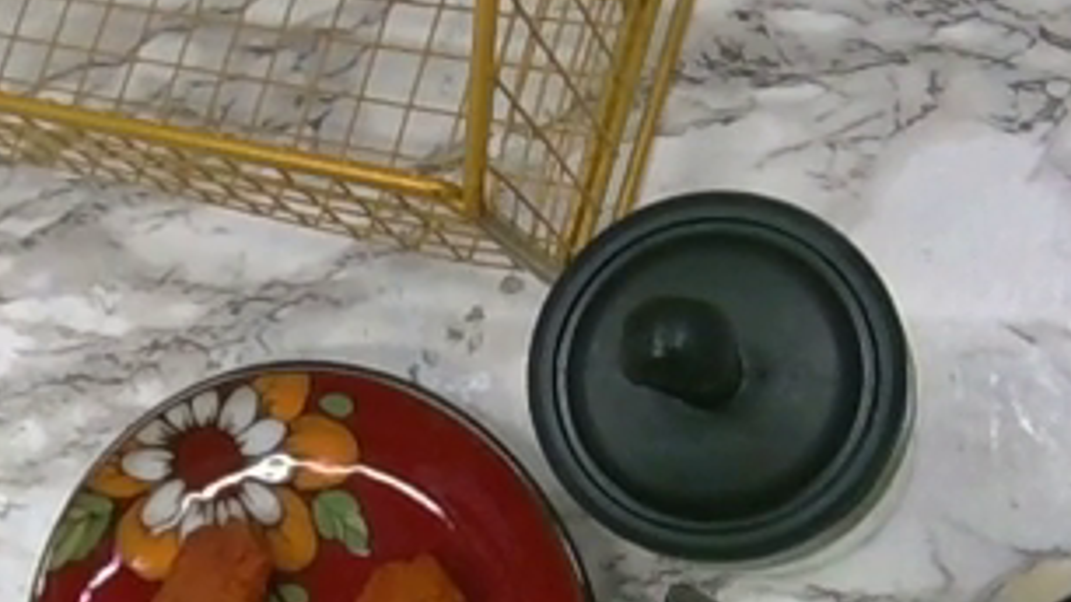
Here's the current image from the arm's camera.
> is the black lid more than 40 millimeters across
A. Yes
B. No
A.
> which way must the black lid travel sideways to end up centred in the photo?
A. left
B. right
A.
